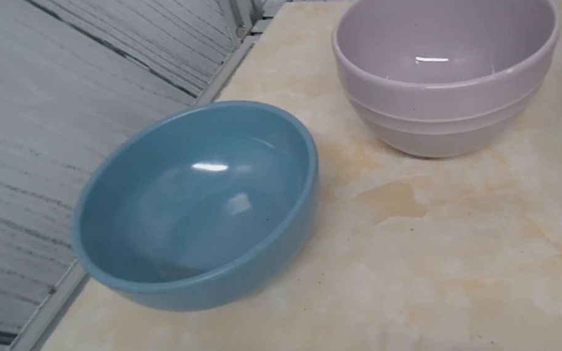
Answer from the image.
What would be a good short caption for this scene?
Two pastel bowls on a tabletop
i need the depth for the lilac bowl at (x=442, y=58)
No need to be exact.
25cm
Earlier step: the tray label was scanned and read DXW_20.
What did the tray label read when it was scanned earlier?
The tray label read DXW_20.
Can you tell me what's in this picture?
Two empty-looking glossy bowls, one blue and one pale lilac, sit on a cream, marbled surface beside a pale, wood-grained area.
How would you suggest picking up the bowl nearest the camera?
Grip it gently by the rim.
